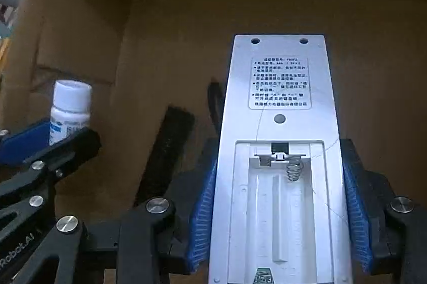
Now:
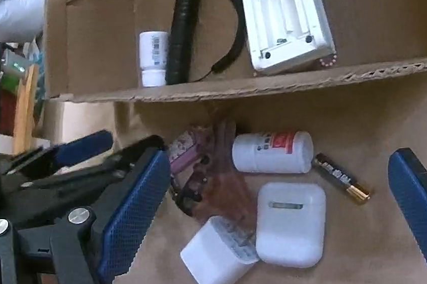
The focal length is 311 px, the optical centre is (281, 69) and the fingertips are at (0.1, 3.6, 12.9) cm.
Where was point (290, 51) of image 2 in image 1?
out of view
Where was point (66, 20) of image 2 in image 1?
[27, 110]
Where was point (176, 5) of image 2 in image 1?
[159, 136]
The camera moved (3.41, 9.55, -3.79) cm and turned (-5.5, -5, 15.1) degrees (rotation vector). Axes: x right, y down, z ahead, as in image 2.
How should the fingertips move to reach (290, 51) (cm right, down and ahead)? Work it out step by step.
Match in image 1: out of view, so can't triangulate
Depth by eye ≈ 16.7 cm
Right of the camera = (x − centre x) × depth ÷ focal length = (290 − 281) × 16.7 ÷ 311 = 0.5 cm
Down from the camera = (y − centre y) × depth ÷ focal length = (51 − 69) × 16.7 ÷ 311 = -1.0 cm
From the fingertips = (right, down, depth) − fingertips = (0.5, -1.0, 16.7) − (0.1, 3.6, 12.9) = (0.4, -4.6, 3.8) cm
Between the fingers? no
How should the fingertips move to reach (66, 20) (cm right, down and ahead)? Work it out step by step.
Match in image 1: (27, 110)
Lens distortion: too large to triangulate
Depth by eye ≈ 21.2 cm
Right of the camera ≈ -18.0 cm
Down from the camera ≈ -4.1 cm
From the fingertips = (right, down, depth) − fingertips = (-18.0, -4.1, 21.2) − (0.1, 3.6, 12.9) = (-18.1, -7.7, 8.3) cm
Between the fingers? no
